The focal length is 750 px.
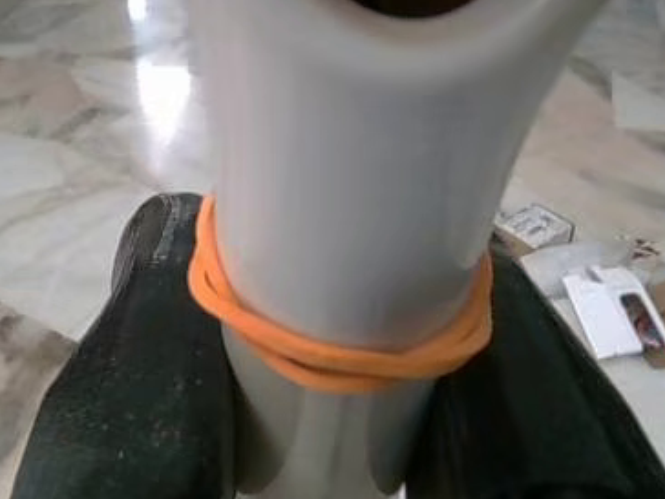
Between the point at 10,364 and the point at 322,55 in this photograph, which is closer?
the point at 322,55

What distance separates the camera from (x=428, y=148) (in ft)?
0.209

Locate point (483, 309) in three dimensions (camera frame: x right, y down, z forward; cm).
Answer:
(1.3, 0.5, 6.5)

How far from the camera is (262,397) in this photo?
0.216 feet

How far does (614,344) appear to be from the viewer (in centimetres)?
109.6

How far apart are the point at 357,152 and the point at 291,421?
24mm

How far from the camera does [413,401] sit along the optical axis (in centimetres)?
6.7

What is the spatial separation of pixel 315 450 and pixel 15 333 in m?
1.165

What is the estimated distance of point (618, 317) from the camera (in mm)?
1115

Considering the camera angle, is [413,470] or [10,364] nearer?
[413,470]

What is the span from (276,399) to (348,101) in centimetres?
2.6

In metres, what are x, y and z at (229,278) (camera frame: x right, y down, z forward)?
(-0.008, 0.002, 0.061)

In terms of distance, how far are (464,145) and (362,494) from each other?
0.037 meters

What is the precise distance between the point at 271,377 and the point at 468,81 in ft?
0.096

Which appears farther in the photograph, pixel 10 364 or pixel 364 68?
pixel 10 364

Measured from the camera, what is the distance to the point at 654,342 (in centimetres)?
110.2

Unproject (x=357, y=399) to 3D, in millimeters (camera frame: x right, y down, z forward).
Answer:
(2, 12, 64)

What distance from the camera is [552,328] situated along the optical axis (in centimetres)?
7.5

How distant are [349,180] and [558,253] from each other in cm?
121.3

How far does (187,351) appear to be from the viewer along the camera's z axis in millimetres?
64

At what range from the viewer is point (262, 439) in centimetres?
7.0
